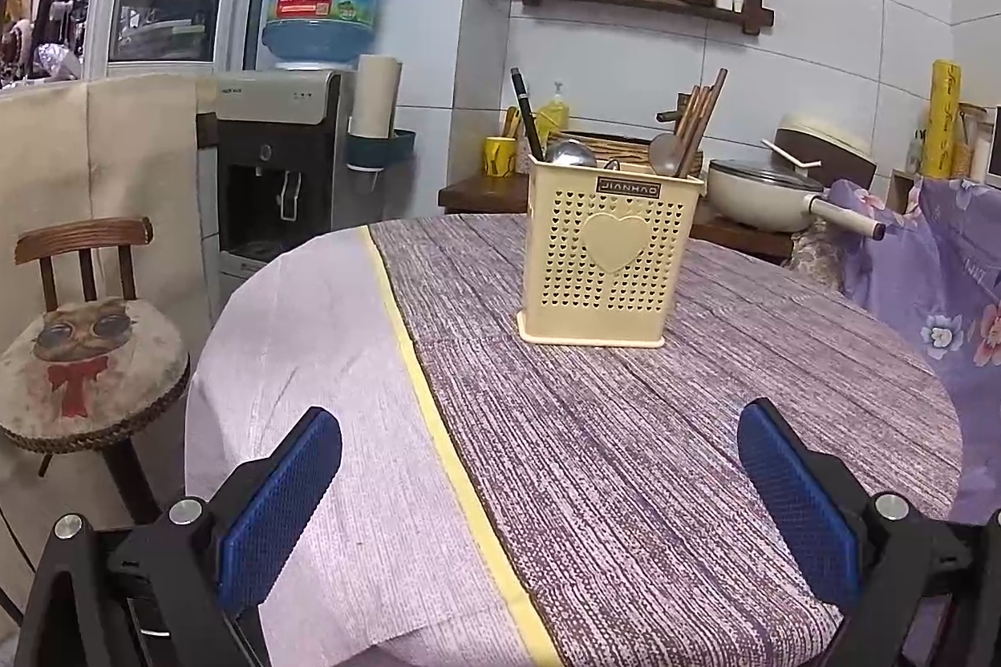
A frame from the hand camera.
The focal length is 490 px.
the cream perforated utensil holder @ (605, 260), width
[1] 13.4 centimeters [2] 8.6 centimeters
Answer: [1]
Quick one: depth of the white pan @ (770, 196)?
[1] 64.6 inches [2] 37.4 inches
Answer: [2]
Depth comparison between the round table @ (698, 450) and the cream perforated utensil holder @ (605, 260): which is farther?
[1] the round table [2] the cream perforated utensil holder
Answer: [2]
